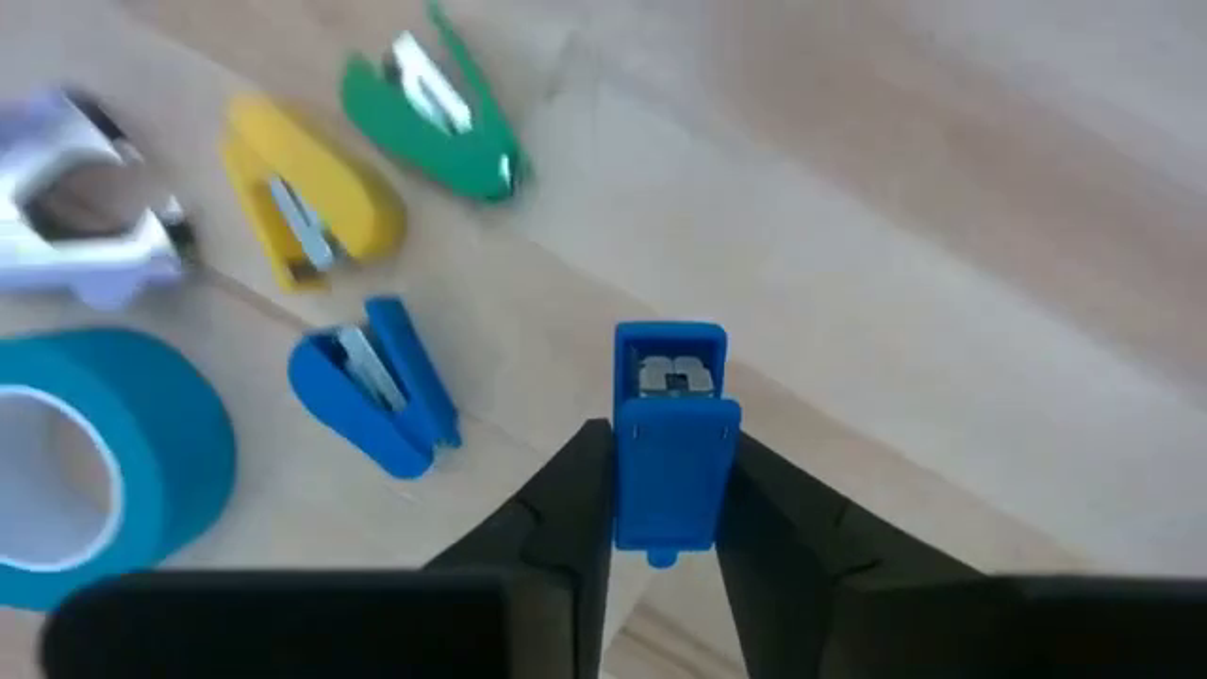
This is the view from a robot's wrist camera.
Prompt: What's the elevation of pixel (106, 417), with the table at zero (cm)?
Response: 2.5 centimetres

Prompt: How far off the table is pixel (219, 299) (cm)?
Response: 0.0 centimetres

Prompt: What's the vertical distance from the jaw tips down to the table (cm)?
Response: 3.6 centimetres

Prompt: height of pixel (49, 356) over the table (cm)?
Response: 2.4 centimetres

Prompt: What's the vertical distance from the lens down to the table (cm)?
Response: 14.1 centimetres

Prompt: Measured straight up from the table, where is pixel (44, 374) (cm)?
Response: 2.4 centimetres

